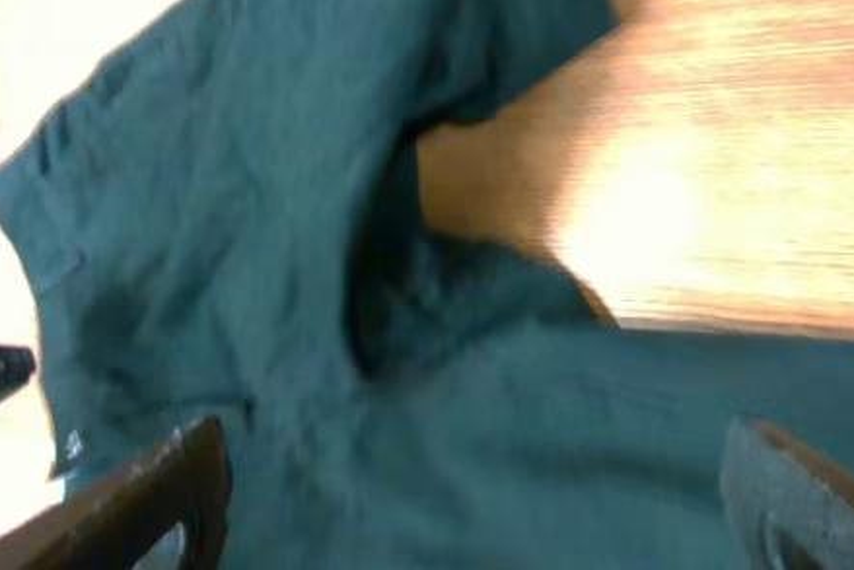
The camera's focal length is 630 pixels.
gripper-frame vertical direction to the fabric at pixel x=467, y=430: down
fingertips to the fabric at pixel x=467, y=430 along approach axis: 12.2 cm
